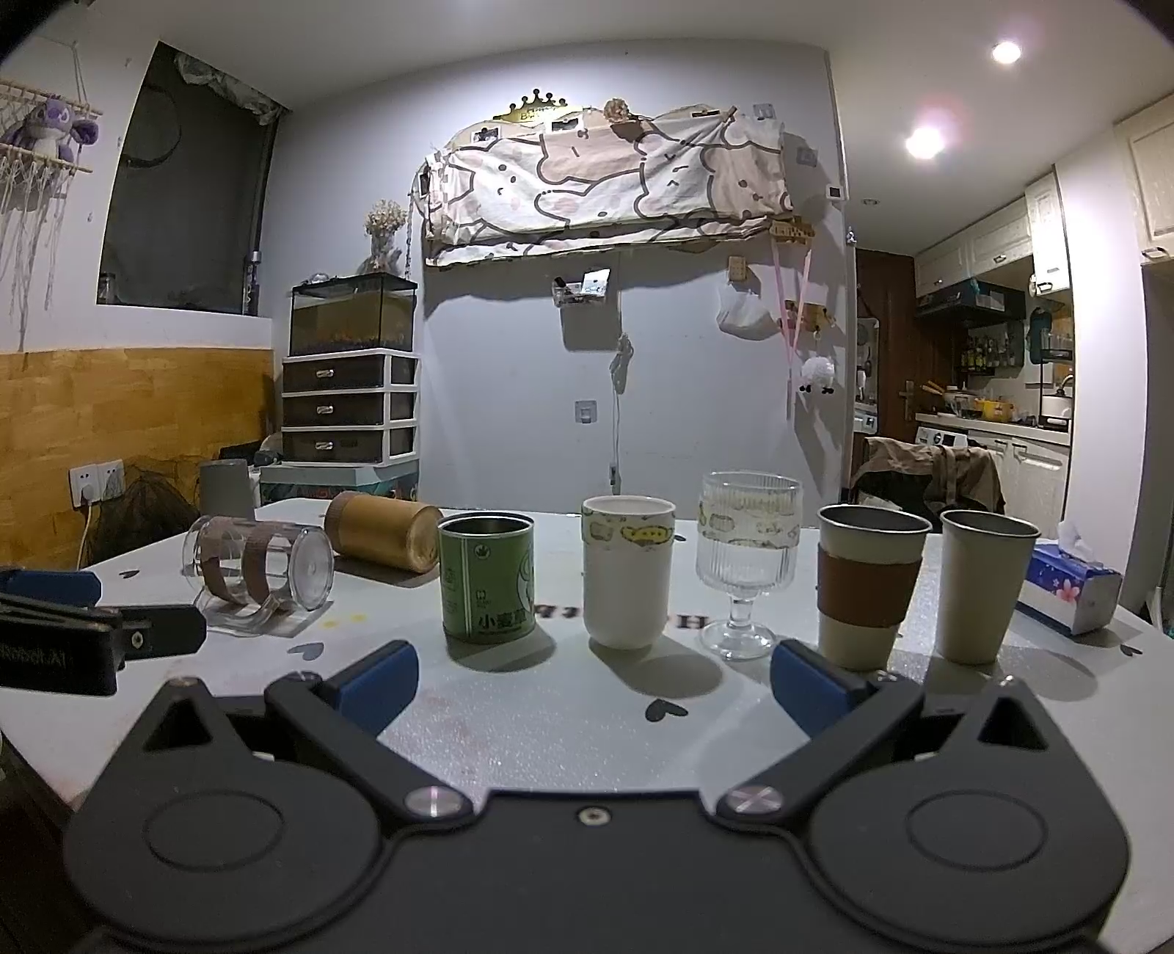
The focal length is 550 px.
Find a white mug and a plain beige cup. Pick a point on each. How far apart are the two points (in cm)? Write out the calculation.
White mug: pixel (625, 531), depth ≈ 34.9 cm
Plain beige cup: pixel (984, 548), depth ≈ 30.6 cm
Gap across the image ≈ 24.6 cm
Depth gap = 34.9 − 30.6 = 4.3 cm
Distance = √(gap across the image² + depth gap²) = √(24.6² + 4.3²) = 25.0 cm
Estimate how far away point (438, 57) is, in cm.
117.0
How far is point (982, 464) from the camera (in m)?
1.163
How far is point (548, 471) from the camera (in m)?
1.413
